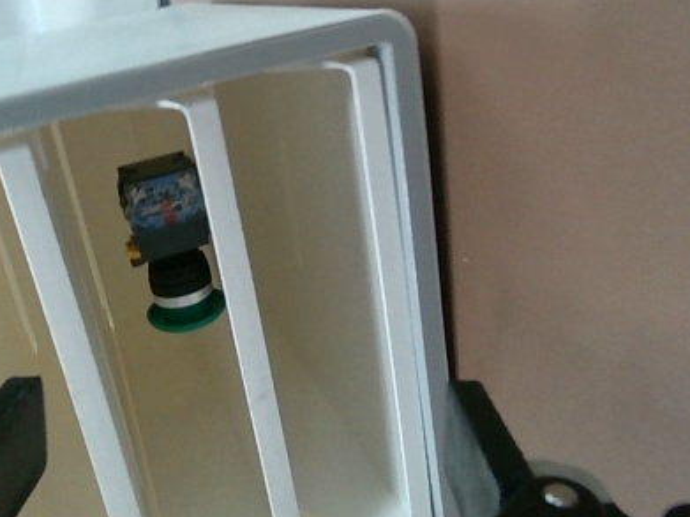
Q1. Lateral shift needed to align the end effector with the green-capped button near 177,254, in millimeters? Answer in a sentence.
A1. Measured sideways from the fingers, the position of the green-capped button near 177,254 is 41 millimeters to the left.

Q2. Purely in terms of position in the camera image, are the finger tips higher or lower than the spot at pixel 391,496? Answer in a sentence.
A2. In the camera image, the finger tips appear higher than the spot at pixel 391,496.

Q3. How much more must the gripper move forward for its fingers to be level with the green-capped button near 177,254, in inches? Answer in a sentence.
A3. Along where the gripper points, the separation between its tips and the green-capped button near 177,254 is 6.0 inches.

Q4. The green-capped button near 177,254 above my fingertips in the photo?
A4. Yes.

